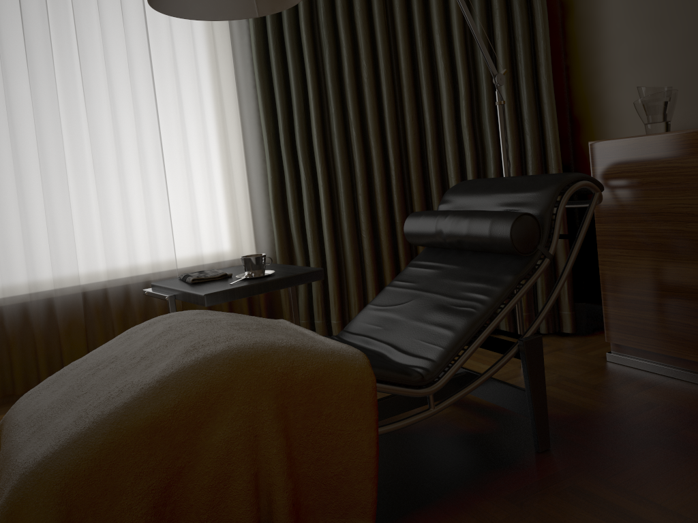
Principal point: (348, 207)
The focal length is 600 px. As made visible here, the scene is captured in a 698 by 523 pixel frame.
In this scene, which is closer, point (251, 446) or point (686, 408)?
point (251, 446)

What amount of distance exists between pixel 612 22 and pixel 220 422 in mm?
2434

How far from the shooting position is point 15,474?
3.85 feet

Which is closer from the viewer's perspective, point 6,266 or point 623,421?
point 623,421

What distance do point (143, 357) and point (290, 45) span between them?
2.06 m

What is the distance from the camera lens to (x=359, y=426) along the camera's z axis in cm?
144

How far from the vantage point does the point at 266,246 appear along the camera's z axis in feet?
10.9

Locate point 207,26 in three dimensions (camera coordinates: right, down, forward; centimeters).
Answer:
(-75, -95, 318)

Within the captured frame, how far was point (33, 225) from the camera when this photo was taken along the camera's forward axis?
278 cm

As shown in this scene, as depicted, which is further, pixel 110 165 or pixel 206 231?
pixel 206 231

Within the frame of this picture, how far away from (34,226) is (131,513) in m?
1.95

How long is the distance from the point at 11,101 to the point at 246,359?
2.06 m

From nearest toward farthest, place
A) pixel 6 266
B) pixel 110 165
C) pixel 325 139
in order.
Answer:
pixel 6 266 → pixel 110 165 → pixel 325 139

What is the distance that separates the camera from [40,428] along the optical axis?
1.32 meters

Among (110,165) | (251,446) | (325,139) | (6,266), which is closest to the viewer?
(251,446)

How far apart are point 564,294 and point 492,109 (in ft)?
3.07

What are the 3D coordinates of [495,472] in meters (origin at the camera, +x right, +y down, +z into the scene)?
(0.41, 0.74, 1.68)

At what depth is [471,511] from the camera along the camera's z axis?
4.92ft

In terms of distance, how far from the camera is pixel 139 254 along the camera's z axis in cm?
301

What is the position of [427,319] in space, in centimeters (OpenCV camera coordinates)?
(24, 34, 185)

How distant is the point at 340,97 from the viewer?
10.1 ft

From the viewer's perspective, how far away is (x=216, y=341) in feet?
4.62

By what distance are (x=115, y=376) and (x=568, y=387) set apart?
160 centimetres
